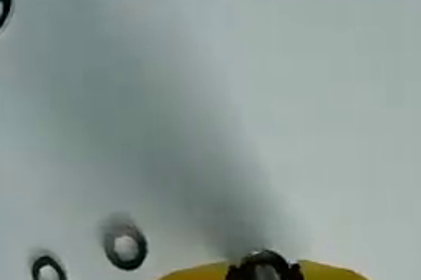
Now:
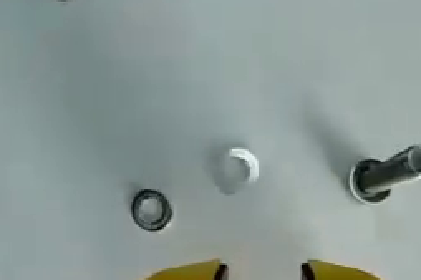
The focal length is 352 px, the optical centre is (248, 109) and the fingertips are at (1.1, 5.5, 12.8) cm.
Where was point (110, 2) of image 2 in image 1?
[27, 41]
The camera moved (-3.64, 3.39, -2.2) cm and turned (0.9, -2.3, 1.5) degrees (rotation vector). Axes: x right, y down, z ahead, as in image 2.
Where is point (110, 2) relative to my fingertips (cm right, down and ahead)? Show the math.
Same point in image 1: (27, 41)
Lens distortion: too large to triangulate
Depth by eye ≈ 18.2 cm
Right of the camera ≈ -7.8 cm
Down from the camera ≈ -6.1 cm
From the fingertips = (right, down, depth) - fingertips = (-7.8, -6.1, 18.2) - (1.1, 5.5, 12.8) = (-8.9, -11.6, 5.4) cm
Would the fingertips close on that exact spot? no
